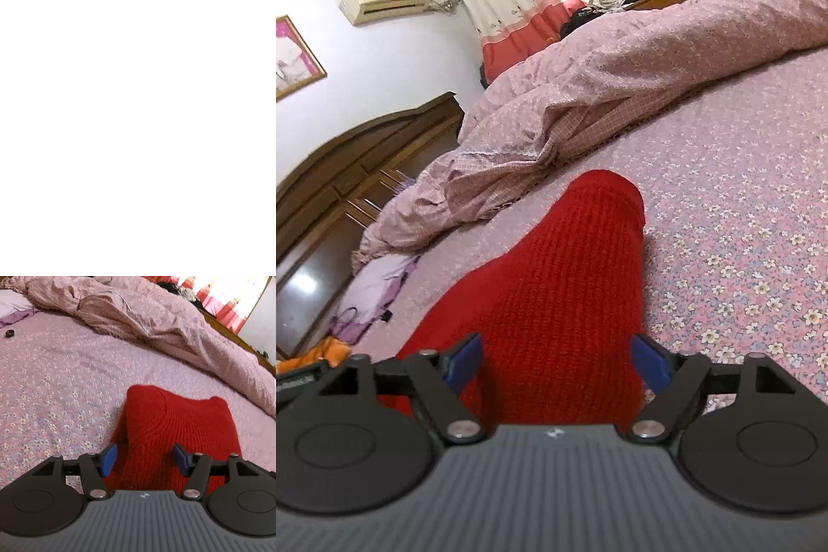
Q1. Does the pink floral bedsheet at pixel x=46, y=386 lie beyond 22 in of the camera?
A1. no

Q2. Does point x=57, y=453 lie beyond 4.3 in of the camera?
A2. yes

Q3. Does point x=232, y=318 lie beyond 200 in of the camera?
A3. no

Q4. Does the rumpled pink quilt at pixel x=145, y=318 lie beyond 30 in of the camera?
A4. no

